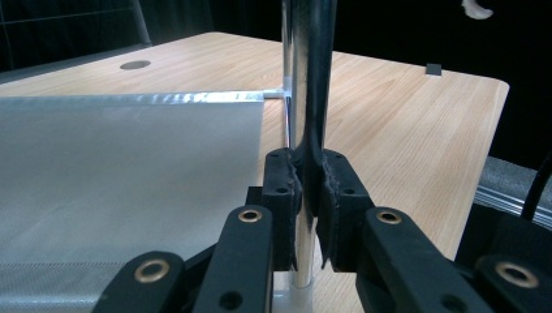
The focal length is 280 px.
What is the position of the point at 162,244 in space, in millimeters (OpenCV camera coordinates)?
(-73, 56, 179)

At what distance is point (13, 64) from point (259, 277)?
75.46 inches

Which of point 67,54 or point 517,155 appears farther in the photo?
point 67,54

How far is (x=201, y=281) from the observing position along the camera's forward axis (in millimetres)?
66

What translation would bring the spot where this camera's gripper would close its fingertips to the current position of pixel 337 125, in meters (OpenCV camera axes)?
(0.054, -0.040, 0.181)

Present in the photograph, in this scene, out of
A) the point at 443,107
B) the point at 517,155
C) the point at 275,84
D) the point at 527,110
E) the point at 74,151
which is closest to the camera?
the point at 74,151

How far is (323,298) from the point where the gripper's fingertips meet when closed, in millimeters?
74

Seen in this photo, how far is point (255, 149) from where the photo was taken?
0.865 ft

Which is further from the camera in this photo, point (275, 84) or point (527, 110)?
point (527, 110)

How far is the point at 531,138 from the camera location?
1.027m

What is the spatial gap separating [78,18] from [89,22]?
0.047 metres

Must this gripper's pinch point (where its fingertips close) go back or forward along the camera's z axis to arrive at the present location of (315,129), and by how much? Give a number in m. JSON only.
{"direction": "back", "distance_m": 0.029}

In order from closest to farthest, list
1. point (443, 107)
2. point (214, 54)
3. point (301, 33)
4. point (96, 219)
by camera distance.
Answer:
point (301, 33), point (96, 219), point (443, 107), point (214, 54)

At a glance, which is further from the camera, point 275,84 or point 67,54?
point 67,54

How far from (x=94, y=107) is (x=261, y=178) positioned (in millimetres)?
261

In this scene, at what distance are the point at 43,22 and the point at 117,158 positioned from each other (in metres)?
1.702

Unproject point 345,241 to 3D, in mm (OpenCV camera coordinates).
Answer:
(19, 24, 79)

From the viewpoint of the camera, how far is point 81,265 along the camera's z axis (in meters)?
0.167

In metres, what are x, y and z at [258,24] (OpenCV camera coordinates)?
(-0.090, -0.663, 1.409)

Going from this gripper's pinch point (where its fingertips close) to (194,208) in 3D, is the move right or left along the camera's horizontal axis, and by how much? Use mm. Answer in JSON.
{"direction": "left", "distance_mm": 69}

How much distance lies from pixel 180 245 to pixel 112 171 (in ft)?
0.372

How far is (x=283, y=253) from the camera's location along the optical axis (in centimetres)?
8.2

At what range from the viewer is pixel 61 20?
1460 millimetres

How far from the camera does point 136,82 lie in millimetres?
417

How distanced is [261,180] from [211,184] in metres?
0.039

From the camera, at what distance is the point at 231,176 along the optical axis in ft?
0.762

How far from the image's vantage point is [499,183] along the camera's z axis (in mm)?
1166
